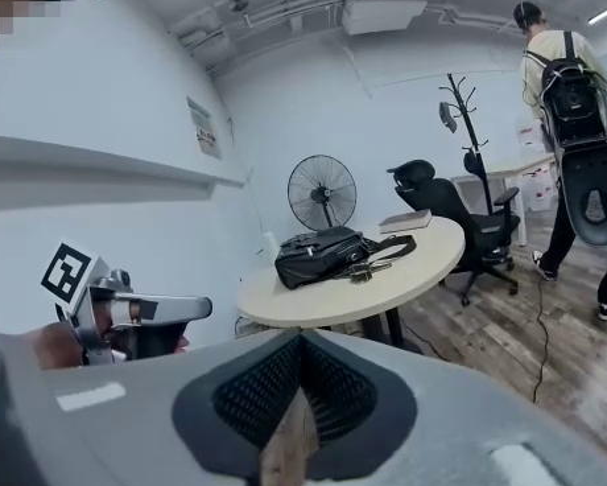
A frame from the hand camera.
what depth is the white wall at x=273, y=99 at Answer: 2009 millimetres.
the camera and the paper sign at x=201, y=130 more than 700 millimetres apart? Answer: Yes.
What's the camera depth reading for the point at x=330, y=250? Answer: 607 millimetres.
From the camera's point of view, which is nearer: the point at x=230, y=69 or the point at x=478, y=297? Answer: The point at x=478, y=297.
Depth to the point at x=345, y=128, please. Answer: 2024 millimetres.
Tell me the distance from the viewpoint to the point at x=413, y=186. Answer: 1066 millimetres.
The point at x=215, y=329 or the point at x=160, y=161, which one's closer? Answer: The point at x=160, y=161.
Please compute the straight-line distance between the paper sign at x=201, y=130 and the white wall at x=273, y=99. Answer: 1059 millimetres.
